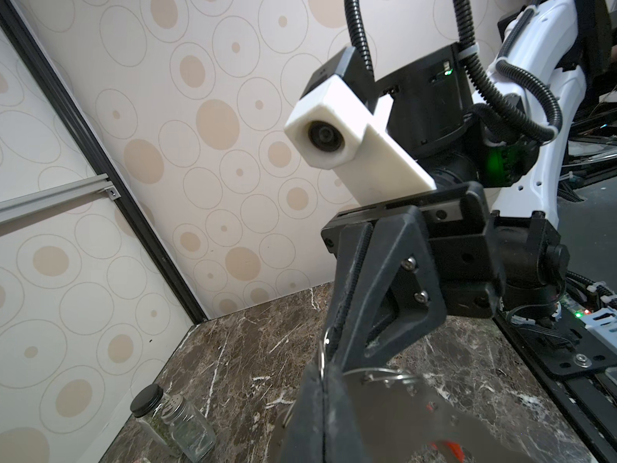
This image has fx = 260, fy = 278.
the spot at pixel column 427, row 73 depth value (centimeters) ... 17.3
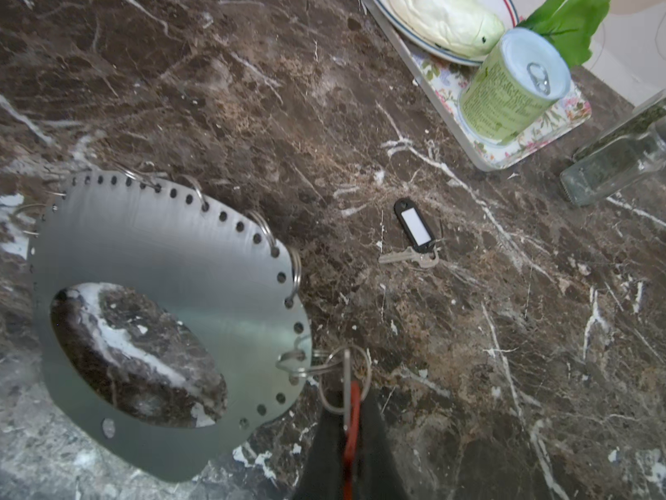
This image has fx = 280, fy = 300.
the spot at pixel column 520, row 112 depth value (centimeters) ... 23.8
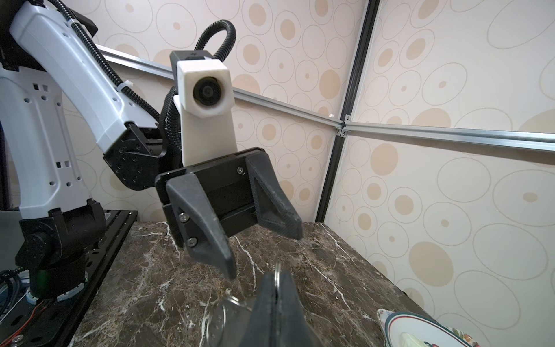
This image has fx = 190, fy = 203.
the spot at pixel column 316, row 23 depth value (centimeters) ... 71.8
